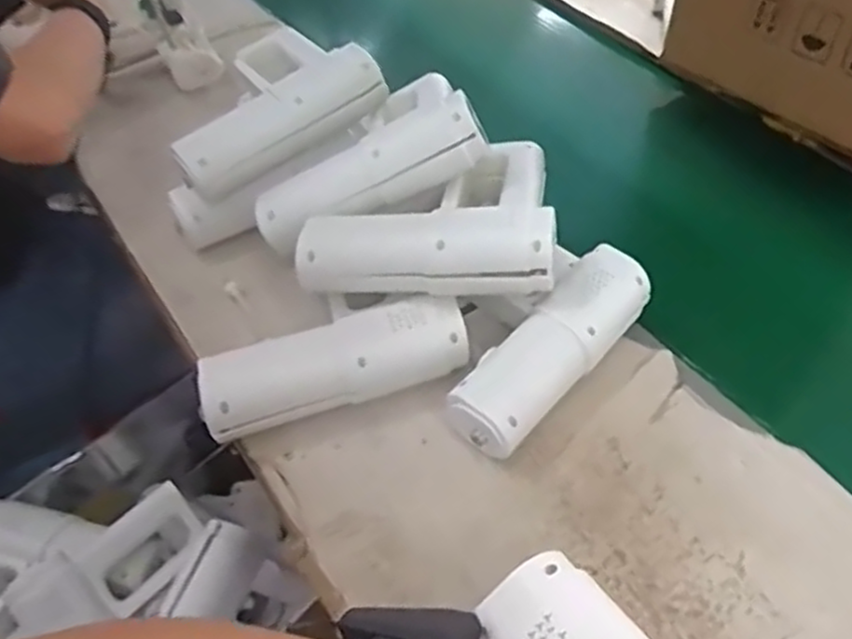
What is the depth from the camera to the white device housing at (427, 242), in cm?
65.2
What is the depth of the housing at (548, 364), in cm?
62.3
